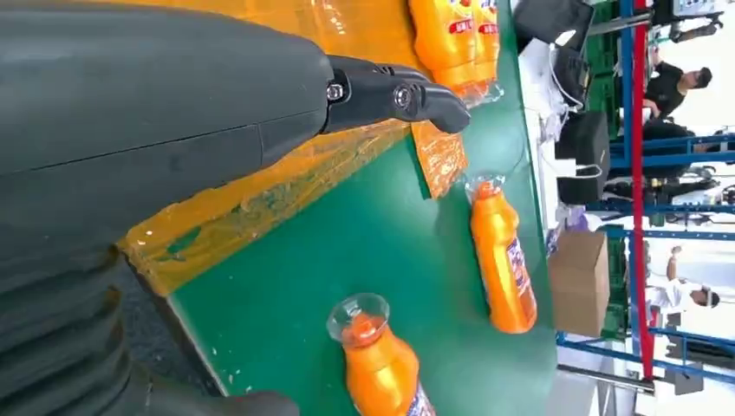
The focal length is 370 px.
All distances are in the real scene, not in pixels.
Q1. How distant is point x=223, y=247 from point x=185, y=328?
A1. 63 mm

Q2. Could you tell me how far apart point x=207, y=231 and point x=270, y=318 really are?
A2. 97 mm

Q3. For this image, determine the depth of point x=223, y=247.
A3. 287 mm

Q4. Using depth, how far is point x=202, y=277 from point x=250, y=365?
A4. 88 mm

